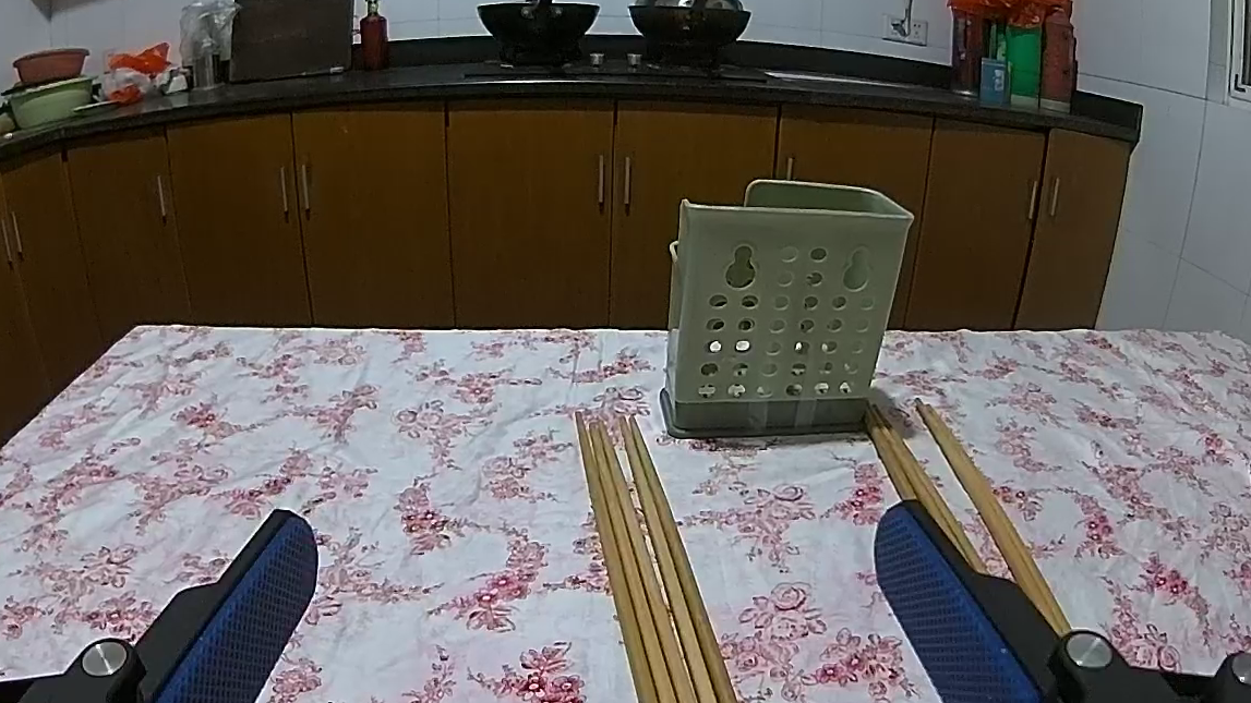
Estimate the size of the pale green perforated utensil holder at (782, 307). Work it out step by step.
True size ≈ 15.7 cm
Edges: (776, 434), (795, 183)
Size in pixels = sqrt((795 - 776)^2 + (434 - 183)^2) = 252 px
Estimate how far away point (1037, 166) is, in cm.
153.0
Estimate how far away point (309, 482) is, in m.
0.34
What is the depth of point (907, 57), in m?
1.95
